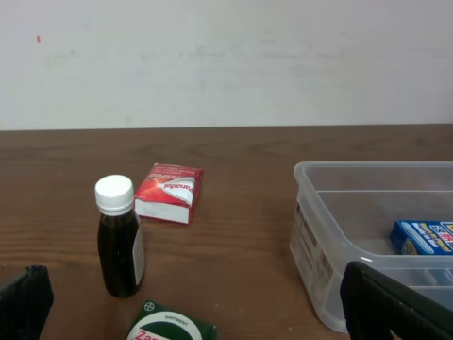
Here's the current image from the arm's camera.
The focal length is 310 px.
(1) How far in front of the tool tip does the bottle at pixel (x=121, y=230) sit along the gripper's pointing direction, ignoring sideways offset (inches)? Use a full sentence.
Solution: To be level with the bottle at pixel (x=121, y=230), the gripper must still advance 5.2 in.
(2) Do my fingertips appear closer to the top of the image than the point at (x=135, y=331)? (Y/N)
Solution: Y.
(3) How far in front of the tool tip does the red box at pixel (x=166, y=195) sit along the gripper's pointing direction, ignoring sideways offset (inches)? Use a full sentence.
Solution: To be level with the red box at pixel (x=166, y=195), the gripper must still advance 9.7 in.
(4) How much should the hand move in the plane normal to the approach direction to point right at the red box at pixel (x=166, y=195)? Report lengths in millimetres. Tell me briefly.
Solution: You'd move 28 mm left and 115 mm down.
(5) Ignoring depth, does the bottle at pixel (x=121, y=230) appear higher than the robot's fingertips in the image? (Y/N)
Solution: Y.
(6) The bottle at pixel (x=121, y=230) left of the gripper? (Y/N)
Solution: Y
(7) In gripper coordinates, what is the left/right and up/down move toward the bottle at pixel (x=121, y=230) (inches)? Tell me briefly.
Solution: You'd move 2.2 in left and 3.2 in down.
